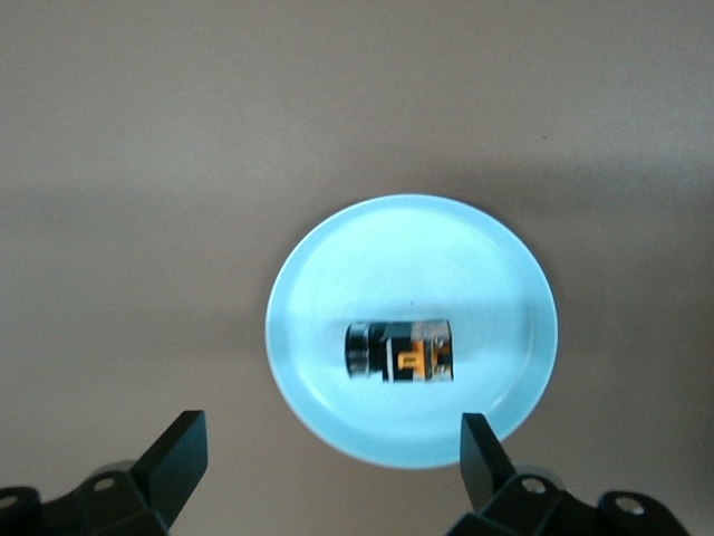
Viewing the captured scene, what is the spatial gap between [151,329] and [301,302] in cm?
11.8

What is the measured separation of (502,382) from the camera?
0.946 feet

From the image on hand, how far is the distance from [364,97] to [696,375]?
0.283 metres

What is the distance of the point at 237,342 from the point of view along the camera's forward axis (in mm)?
309

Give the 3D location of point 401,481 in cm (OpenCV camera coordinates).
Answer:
(3.0, 15.7, 32.4)

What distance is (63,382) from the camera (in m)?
0.330

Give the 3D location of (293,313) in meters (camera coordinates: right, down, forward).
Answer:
(-0.045, 0.027, 0.291)

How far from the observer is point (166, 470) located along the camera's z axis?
121mm

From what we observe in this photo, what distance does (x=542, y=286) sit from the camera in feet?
0.870

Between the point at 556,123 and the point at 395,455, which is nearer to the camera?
the point at 556,123

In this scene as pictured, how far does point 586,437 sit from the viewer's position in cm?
30.2

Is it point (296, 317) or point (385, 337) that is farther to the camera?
point (296, 317)

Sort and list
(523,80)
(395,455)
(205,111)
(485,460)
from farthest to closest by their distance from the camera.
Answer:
(395,455)
(205,111)
(523,80)
(485,460)

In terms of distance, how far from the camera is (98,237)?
30.1 cm

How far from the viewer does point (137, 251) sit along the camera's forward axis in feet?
0.985

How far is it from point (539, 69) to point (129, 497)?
0.279m

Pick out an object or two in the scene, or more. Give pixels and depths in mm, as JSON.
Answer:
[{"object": "light blue plate", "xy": [413, 251], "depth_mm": 275}, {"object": "orange switch", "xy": [401, 350], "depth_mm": 261}]

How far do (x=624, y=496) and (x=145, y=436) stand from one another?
336mm
